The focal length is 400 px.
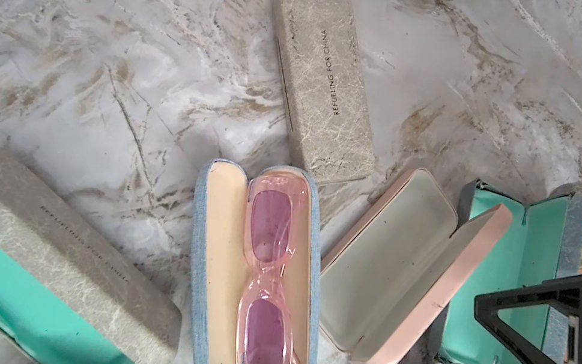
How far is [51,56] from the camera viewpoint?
0.28 metres

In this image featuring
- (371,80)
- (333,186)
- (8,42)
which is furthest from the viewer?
(371,80)

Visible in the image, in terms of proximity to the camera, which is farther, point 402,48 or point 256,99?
point 402,48

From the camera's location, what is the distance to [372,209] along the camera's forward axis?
1.192ft

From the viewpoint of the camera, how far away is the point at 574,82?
47.3 cm

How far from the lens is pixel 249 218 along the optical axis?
1.014 ft

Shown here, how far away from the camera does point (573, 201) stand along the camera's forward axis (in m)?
0.35

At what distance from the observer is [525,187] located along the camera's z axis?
434mm

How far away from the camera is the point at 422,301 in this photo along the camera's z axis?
0.30 metres

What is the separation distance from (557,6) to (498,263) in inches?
11.49

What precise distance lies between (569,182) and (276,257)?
355mm

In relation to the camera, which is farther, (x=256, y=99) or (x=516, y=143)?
(x=516, y=143)

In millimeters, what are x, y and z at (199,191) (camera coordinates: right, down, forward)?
(-62, 6, 270)

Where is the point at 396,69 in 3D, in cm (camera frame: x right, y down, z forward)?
(9.8, -10.0, 38.7)

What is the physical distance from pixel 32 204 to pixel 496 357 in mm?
393

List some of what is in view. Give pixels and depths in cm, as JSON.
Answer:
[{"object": "denim case", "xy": [220, 284], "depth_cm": 29.9}]

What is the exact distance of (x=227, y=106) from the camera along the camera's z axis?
1.079 feet

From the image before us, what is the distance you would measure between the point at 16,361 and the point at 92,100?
17.5cm
